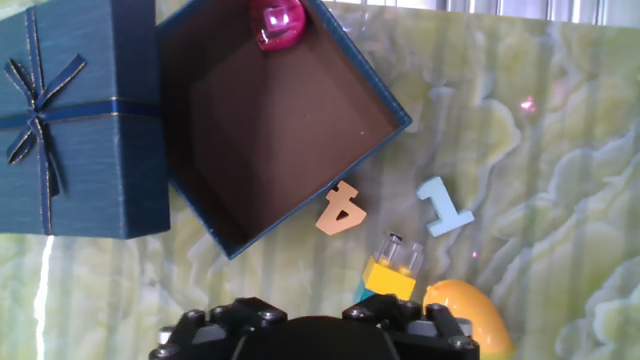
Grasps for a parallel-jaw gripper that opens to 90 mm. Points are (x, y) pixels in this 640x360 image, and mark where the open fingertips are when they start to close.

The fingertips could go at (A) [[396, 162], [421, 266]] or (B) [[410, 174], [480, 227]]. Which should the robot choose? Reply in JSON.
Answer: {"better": "B", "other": "misses"}

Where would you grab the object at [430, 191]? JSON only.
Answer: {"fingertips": [[415, 150], [462, 255]]}

